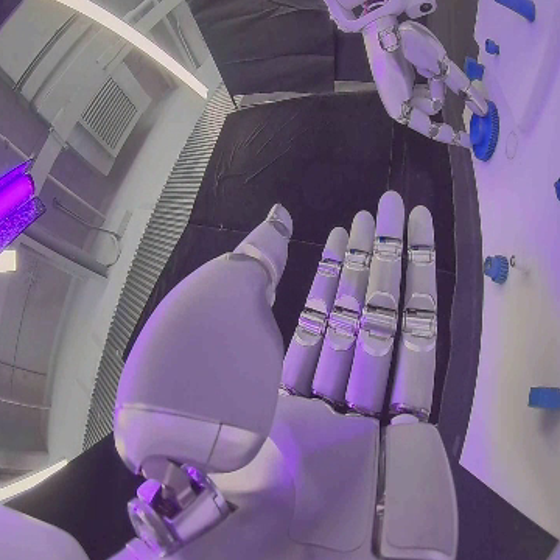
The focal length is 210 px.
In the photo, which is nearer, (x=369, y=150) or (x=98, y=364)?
(x=369, y=150)

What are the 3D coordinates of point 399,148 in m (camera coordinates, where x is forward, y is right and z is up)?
(0.755, 0.514, 0.444)

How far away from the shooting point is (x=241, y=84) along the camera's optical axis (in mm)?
1194

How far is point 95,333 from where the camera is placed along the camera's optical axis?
1.304 metres

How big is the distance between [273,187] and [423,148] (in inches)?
28.03

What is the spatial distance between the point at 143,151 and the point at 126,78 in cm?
64.2

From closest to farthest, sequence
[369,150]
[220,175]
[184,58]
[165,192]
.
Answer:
[369,150] → [220,175] → [165,192] → [184,58]

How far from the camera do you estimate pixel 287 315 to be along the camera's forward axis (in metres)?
0.815

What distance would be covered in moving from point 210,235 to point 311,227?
0.583 metres

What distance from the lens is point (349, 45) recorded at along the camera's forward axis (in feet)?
2.754

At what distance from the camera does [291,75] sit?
107.3 cm

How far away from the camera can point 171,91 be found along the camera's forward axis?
6.469 feet

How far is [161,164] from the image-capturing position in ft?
5.228

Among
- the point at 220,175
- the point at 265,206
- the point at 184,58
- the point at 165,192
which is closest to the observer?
the point at 265,206

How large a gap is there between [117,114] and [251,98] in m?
1.334

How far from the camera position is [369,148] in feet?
2.690

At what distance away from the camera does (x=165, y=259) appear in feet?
4.188

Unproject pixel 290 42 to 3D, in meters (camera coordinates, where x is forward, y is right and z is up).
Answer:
(0.903, 0.074, 1.072)

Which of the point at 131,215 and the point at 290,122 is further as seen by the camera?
the point at 131,215

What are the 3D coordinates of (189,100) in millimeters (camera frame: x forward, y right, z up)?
(1793, -950, 1533)

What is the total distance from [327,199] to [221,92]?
61.20 inches

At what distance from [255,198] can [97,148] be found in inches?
66.77
